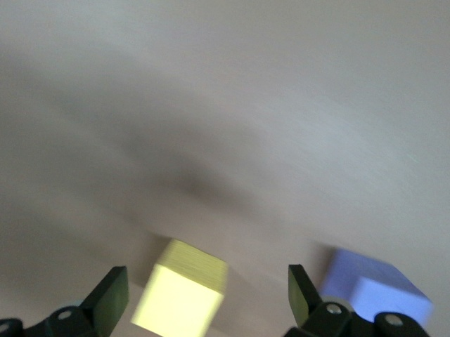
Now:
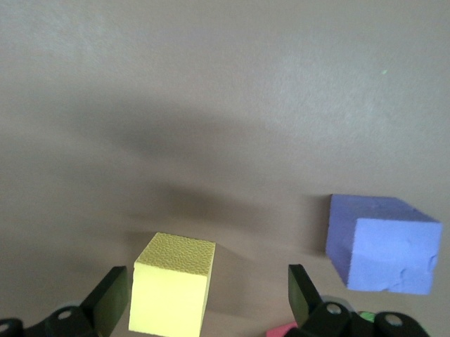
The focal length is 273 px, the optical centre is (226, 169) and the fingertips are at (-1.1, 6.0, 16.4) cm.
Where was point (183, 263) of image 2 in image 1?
[198, 275]
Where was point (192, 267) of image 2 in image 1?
[205, 280]
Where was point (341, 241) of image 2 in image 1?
[340, 292]
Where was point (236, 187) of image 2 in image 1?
[248, 213]
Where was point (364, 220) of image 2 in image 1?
[365, 278]
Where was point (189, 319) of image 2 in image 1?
[191, 326]
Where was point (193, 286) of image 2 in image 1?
[202, 297]
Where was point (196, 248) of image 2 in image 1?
[211, 264]
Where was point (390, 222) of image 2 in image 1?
[387, 287]
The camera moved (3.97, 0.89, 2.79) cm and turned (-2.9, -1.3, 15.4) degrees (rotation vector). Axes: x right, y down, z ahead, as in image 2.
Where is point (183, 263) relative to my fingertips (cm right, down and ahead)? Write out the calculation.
In image 1: (198, 275)
Lens distortion: small
Without the rotation = (198, 275) rotated by (2.9, 1.3, -15.4) degrees = (231, 262)
Shift in x = 231 - 183 = 48 px
Pixels from centre = 231 - 226 = 5 px
Depth = (focal length * move right - pixels from centre * move ahead) / shift = (273 * 3.97 - 5 * 2.79) / 48 = (1083.81 - 13.95) / 48 = 1069.86 / 48 = 22.3 cm
Right of the camera = (x - centre x) * depth / focal length = (183 - 226) * 22.3 / 273 = -3.5 cm
Down from the camera = (y - centre y) * depth / focal length = (263 - 169) * 22.3 / 273 = 7.7 cm
Offset = (right, down, depth) - fingertips = (-3.5, 7.7, 22.3) - (-1.1, 6.0, 16.4) = (-2.4, 1.7, 5.9) cm
Would the fingertips close on that exact spot? no
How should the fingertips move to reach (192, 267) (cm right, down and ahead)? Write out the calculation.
In image 1: (205, 280)
Lens distortion: small
Without the rotation = (205, 280) rotated by (2.9, 1.3, -15.4) degrees = (239, 265)
Shift in x = 239 - 192 = 47 px
Pixels from centre = 239 - 226 = 13 px
Depth = (focal length * move right - pixels from centre * move ahead) / shift = (273 * 3.97 - 13 * 2.79) / 47 = (1083.81 - 36.27) / 47 = 1047.54 / 47 = 22.3 cm
Right of the camera = (x - centre x) * depth / focal length = (192 - 226) * 22.3 / 273 = -2.8 cm
Down from the camera = (y - centre y) * depth / focal length = (267 - 169) * 22.3 / 273 = 8.0 cm
Offset = (right, down, depth) - fingertips = (-2.8, 8.0, 22.3) - (-1.1, 6.0, 16.4) = (-1.7, 2.0, 5.9) cm
Would the fingertips close on that exact spot? no
